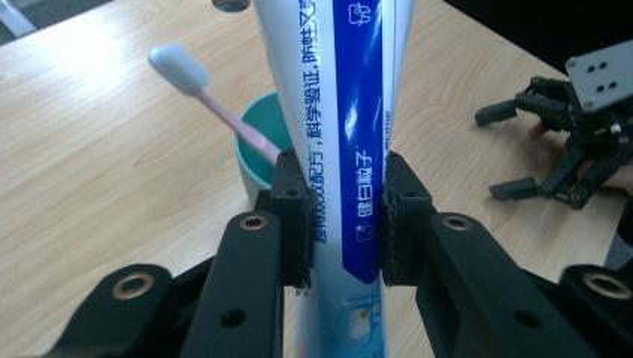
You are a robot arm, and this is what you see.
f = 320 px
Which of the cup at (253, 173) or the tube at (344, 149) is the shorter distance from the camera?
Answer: The tube.
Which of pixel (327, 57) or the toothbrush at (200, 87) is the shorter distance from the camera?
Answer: Pixel (327, 57).
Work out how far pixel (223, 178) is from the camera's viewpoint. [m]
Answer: Approximately 0.300 m.
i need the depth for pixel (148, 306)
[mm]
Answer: Approximately 55 mm.
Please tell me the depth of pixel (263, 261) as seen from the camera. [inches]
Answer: Approximately 2.5 in.
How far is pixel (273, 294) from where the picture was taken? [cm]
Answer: Approximately 5.5 cm.
